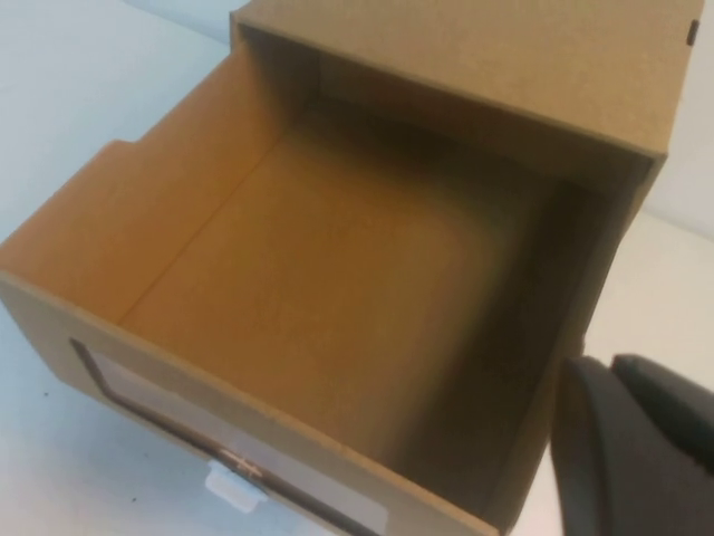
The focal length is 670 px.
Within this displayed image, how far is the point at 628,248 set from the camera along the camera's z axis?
0.75 m

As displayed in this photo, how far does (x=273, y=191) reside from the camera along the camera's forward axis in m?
0.52

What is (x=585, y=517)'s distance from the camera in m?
0.10

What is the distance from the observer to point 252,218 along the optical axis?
0.50m

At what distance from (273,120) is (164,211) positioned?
136 millimetres

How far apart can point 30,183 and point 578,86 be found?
56.5 centimetres

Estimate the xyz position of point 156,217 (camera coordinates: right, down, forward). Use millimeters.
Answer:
(-124, -38, 440)

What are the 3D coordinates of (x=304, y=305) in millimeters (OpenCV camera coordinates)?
(-30, 20, 457)

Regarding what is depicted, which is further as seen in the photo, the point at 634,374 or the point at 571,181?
the point at 571,181

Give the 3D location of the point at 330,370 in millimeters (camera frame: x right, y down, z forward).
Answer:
(-11, 60, 427)

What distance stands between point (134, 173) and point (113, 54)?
0.58m

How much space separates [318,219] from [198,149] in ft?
0.34

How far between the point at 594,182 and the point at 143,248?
34.9 cm

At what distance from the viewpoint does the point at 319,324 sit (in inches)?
17.67

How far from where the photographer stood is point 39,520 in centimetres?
48.4

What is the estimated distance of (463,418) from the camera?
1.352 feet

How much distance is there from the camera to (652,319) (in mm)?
681

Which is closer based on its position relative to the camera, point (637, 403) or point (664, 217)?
point (637, 403)

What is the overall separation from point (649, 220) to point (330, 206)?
0.45m

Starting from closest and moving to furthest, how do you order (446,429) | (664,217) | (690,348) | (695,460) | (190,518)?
(695,460), (446,429), (190,518), (690,348), (664,217)

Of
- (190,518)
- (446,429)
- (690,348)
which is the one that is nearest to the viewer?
(446,429)

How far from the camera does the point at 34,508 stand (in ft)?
1.61

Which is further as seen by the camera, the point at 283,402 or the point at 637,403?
the point at 283,402
